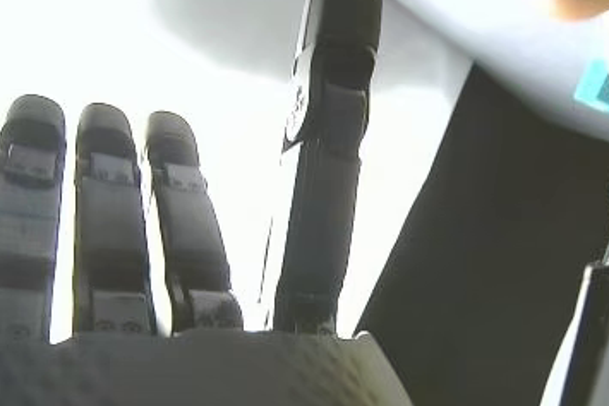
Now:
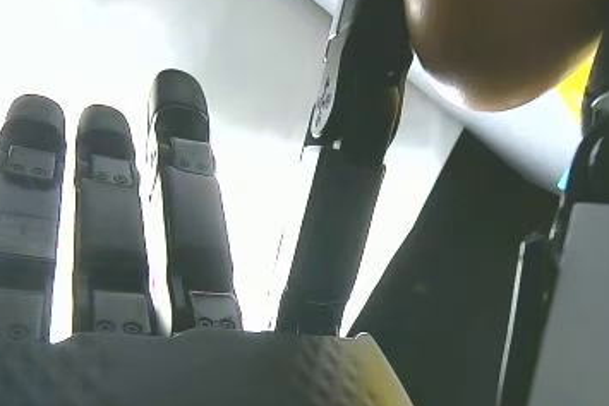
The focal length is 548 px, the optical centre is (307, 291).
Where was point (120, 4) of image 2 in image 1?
out of view
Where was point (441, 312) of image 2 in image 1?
[466, 262]
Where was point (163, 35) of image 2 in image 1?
out of view
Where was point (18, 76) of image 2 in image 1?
out of view
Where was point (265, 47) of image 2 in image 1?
out of view
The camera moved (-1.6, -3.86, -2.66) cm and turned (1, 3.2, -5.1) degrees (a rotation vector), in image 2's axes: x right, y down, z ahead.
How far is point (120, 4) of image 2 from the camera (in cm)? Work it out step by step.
In image 1: out of view, so can't triangulate
Depth by eye ≈ 38.5 cm
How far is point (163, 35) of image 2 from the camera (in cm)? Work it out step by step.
In image 1: out of view, so can't triangulate
Depth by eye ≈ 40.5 cm
